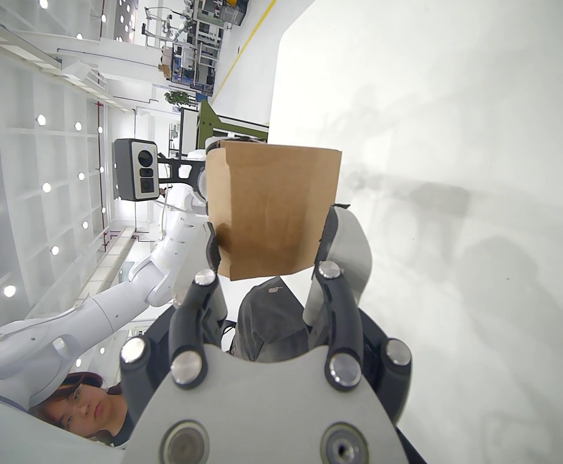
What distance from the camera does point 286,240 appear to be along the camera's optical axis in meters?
0.125

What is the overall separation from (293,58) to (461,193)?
1.491ft

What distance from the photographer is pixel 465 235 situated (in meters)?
0.175

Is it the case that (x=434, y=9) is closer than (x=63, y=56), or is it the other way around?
(x=434, y=9)

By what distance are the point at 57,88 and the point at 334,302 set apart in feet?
18.205

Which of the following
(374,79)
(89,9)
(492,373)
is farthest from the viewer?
(89,9)

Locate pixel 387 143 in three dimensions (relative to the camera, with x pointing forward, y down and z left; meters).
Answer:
(0.251, -0.094, -0.135)

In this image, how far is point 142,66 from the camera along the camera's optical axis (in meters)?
3.262

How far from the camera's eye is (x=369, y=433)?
0.146 ft

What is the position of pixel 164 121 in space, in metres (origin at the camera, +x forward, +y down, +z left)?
(4.520, -2.175, 2.451)

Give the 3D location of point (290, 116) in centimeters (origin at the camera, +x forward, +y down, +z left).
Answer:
(47.1, -23.7, -3.0)

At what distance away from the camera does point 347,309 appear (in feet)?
0.239

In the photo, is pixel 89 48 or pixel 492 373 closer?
pixel 492 373

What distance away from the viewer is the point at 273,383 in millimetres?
54

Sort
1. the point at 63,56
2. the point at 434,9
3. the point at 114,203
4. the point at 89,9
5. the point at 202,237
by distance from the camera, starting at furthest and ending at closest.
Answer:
the point at 114,203 > the point at 89,9 > the point at 63,56 > the point at 434,9 > the point at 202,237

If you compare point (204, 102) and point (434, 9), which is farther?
point (204, 102)

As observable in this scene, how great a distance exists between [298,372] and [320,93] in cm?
42.1

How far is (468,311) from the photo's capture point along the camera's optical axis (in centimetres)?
17.0

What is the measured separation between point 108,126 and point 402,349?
6256 millimetres

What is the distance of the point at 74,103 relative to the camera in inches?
148.34

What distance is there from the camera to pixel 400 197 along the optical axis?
23.6cm

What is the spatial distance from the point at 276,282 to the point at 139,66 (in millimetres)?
4333

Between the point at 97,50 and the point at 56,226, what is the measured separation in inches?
122.93
